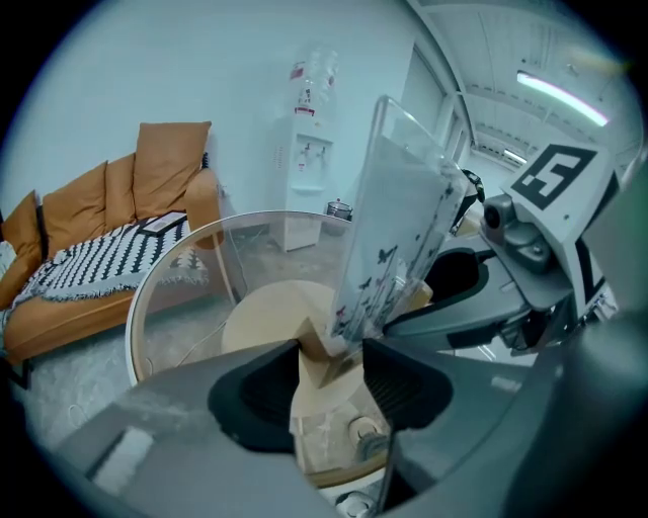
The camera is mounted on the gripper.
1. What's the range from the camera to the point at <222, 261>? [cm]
41.2 cm.
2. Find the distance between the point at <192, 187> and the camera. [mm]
316 mm.
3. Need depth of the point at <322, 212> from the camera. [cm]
100.4 cm.
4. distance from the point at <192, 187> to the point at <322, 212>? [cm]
77.7 cm.
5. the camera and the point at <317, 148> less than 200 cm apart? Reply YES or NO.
YES.
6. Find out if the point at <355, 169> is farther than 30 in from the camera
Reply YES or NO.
YES.
